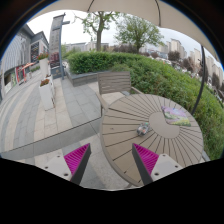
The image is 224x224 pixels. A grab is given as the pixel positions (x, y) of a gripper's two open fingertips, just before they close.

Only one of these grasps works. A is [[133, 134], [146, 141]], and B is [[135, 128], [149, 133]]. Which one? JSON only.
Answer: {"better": "B", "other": "misses"}

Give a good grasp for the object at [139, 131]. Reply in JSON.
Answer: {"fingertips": [[137, 126], [149, 132]]}

